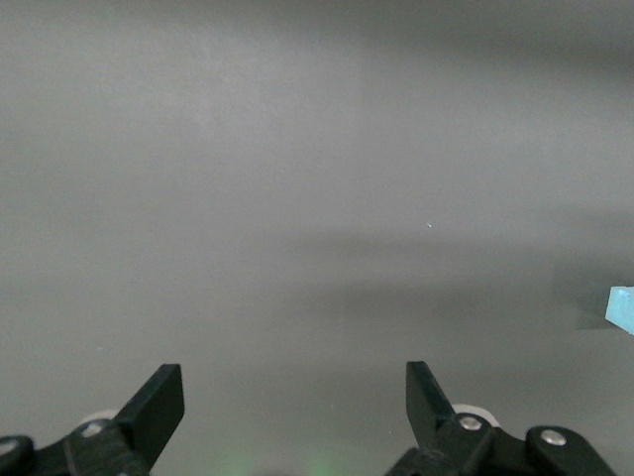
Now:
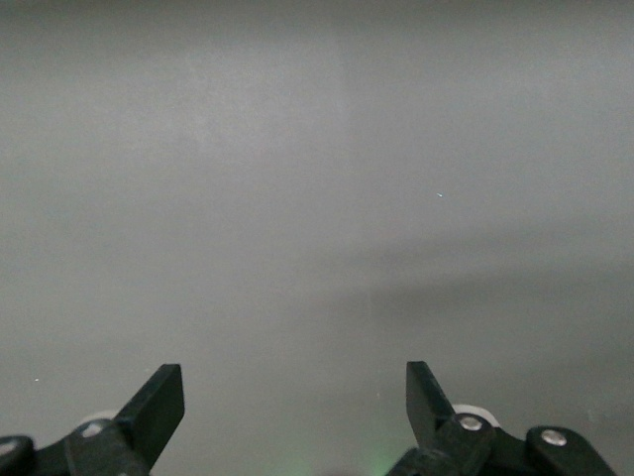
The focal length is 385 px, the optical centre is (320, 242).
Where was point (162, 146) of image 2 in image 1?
[160, 121]
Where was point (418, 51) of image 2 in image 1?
[437, 81]
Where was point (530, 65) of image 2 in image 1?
[536, 119]
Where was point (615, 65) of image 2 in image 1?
[609, 136]
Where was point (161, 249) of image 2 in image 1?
[139, 228]
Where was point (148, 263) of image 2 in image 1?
[122, 239]
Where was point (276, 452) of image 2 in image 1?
[222, 447]
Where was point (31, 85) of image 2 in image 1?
[20, 24]
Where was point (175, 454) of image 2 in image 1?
hidden
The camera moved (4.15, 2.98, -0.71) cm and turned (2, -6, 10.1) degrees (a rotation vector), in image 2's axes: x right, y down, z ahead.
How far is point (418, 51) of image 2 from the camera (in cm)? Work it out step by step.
Match in image 1: (437, 81)
Lens distortion: small
Without the rotation = (437, 81) rotated by (-2, 6, -10.1) degrees = (450, 70)
Parallax in x = 450 − 418 = 32 px
Pixels from centre = 450 − 320 = 130 px
Depth = (focal length × move right − pixels from centre × move ahead) / parallax = (385 × 4.15 − 130 × (-0.71)) / 32 = (1597.75 − (-92.3)) / 32 = 1690.05 / 32 = 52.8 cm
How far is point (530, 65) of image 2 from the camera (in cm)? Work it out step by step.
Match in image 1: (536, 119)
Lens distortion: small
Without the rotation = (536, 119) rotated by (-2, 6, -10.1) degrees = (563, 85)
Parallax in x = 563 − 530 = 33 px
Pixels from centre = 563 − 320 = 243 px
Depth = (focal length × move right − pixels from centre × move ahead) / parallax = (385 × 4.15 − 243 × (-0.71)) / 33 = (1597.75 − (-172.53)) / 33 = 1770.28 / 33 = 53.6 cm
